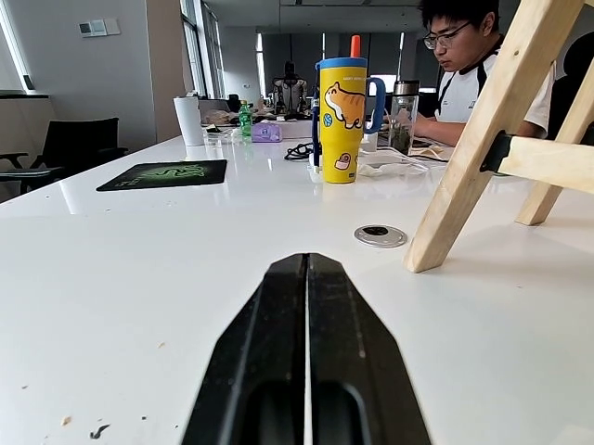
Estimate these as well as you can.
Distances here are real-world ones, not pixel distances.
The direct distance between the spot at pixel (105, 362) and the spot at pixel (173, 286) works out to 8.2 centimetres.
Of the spot at pixel (522, 146) and the spot at pixel (49, 412), the shallower in depth is the spot at pixel (49, 412).
The spot at pixel (21, 255) is at a depth of 30.9 centimetres.
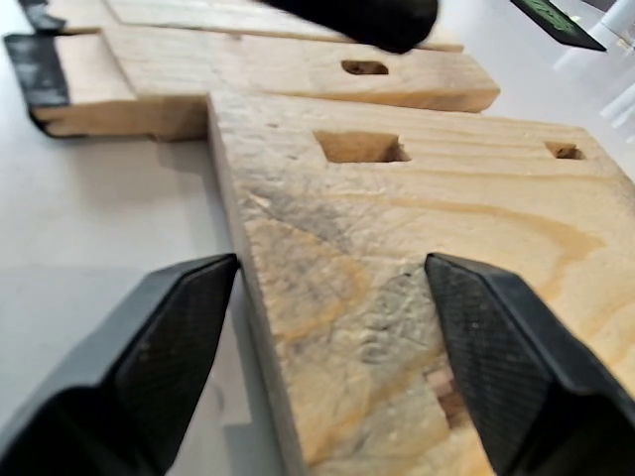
The direct distance between the spot at pixel (223, 84) and the spot at pixel (312, 301) works out to 10.0 centimetres.
Of the spot at pixel (223, 84) and the spot at pixel (428, 89), the shallower in depth is the spot at pixel (223, 84).
The spot at pixel (312, 301) is at a depth of 8.5 centimetres.
